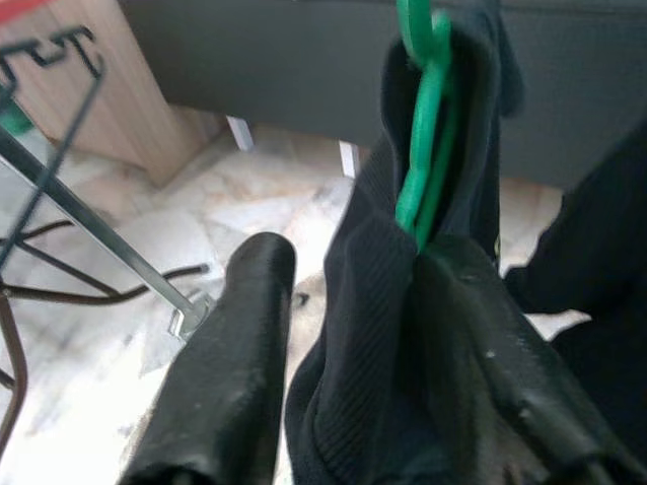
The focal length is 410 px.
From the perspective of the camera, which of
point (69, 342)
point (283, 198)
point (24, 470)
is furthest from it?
point (283, 198)

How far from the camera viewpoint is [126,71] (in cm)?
106.1

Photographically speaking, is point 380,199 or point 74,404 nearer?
point 380,199

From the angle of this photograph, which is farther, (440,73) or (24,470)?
(24,470)

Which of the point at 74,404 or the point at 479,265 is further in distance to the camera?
the point at 74,404

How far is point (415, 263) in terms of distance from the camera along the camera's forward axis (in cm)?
8.4

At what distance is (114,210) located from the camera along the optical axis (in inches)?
49.49

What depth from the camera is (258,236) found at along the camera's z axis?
102 mm

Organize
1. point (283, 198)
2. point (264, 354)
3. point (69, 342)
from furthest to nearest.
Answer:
point (283, 198)
point (69, 342)
point (264, 354)

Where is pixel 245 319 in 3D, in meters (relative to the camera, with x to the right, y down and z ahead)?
(-0.013, 0.013, 0.067)

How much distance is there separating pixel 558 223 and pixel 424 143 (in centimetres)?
28.2

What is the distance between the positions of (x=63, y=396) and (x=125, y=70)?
80.7 cm

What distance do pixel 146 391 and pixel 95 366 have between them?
150 millimetres

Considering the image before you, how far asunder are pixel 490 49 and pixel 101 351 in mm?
1058

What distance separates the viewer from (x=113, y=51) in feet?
3.334

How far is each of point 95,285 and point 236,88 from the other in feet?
1.879

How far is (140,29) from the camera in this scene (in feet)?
3.302

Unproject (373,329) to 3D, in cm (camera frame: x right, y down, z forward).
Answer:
(0.9, 1.5, 7.3)

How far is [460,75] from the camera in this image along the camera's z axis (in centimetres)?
8.6

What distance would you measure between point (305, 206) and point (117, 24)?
0.654 metres

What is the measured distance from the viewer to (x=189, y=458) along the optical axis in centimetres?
5.9

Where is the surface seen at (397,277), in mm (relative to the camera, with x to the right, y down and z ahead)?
(14, 7, 77)

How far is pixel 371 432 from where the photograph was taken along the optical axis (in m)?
0.071
